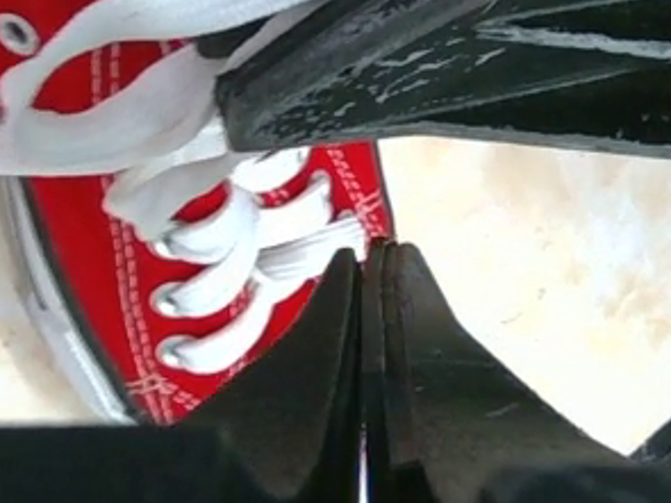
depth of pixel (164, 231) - 0.17 m
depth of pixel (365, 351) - 0.11 m
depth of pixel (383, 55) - 0.12 m
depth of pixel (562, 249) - 0.34 m
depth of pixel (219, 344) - 0.21 m
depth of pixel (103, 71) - 0.16 m
